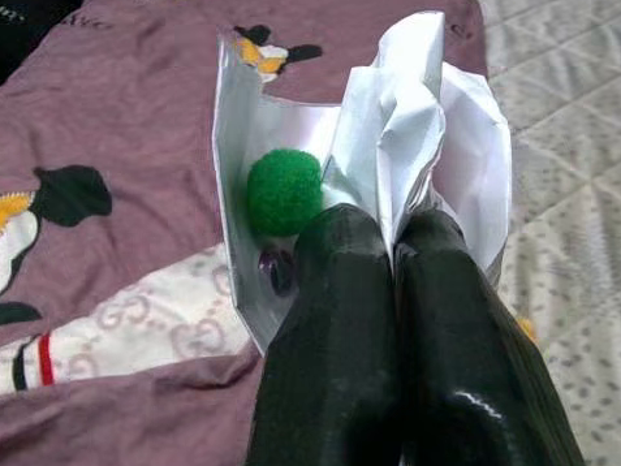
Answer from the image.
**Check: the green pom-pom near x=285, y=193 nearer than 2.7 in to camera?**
no

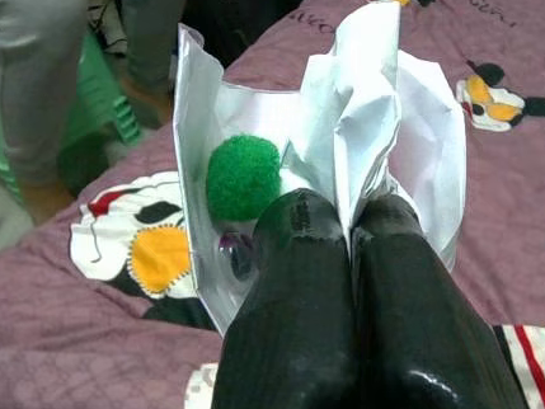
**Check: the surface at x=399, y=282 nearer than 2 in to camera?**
no

